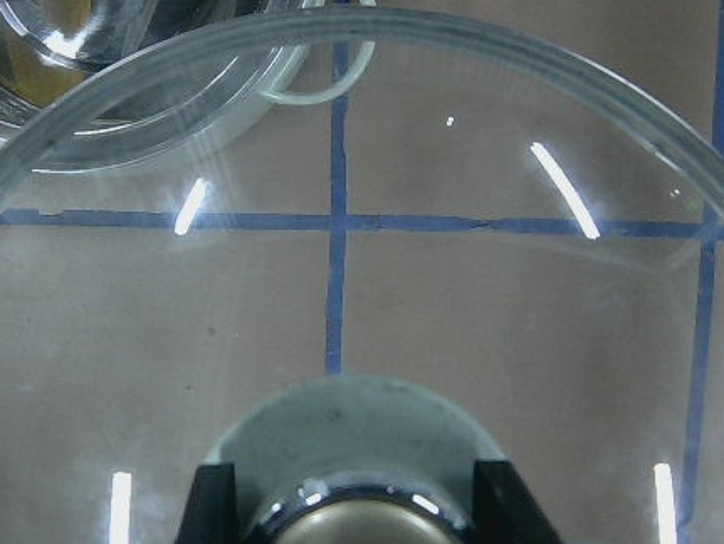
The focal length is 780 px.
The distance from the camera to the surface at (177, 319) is 0.494 m.
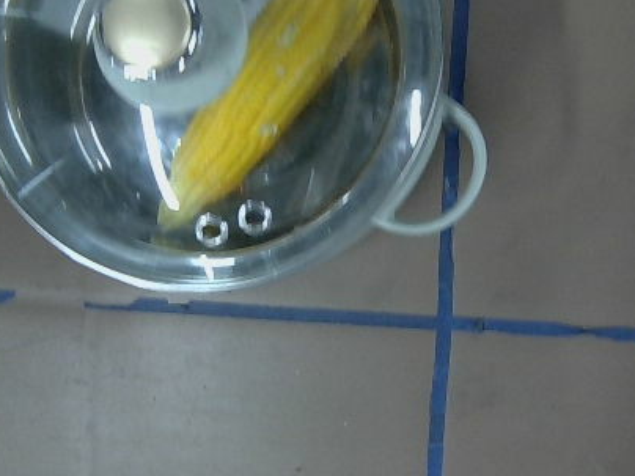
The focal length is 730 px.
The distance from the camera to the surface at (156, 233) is 0.403 m.
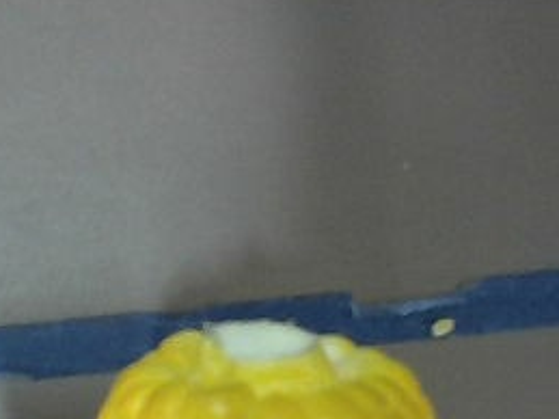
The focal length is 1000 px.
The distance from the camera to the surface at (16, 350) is 0.169 m.
